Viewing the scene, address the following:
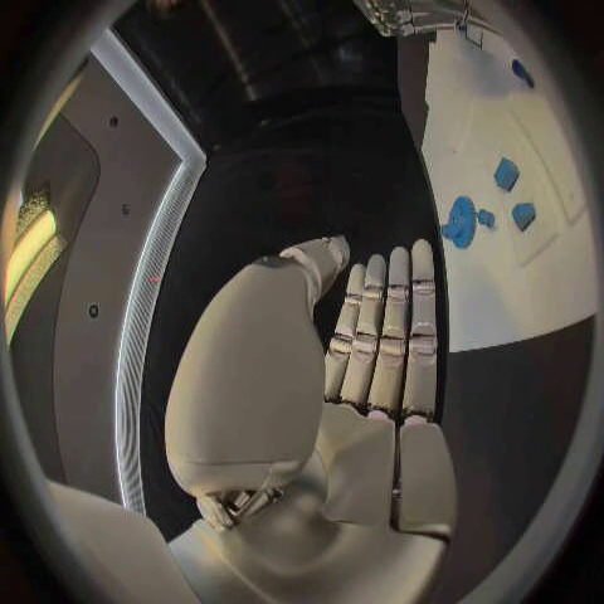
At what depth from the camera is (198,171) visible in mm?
1268

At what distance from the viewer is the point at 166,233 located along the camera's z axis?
1123 mm

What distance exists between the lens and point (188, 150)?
3.848 feet

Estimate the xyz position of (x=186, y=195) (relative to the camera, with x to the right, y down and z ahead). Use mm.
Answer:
(-1060, -768, 1222)

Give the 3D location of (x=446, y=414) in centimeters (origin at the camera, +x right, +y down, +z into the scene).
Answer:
(25.7, 16.4, 21.8)

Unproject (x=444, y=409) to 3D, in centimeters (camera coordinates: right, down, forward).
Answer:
(25.3, 15.6, 22.1)

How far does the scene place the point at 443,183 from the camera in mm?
218

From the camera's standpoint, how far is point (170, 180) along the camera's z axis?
112.2 centimetres

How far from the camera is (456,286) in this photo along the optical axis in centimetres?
20.6

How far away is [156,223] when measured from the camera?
1063 mm

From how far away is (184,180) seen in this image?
1194mm

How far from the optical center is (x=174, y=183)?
113.7 centimetres
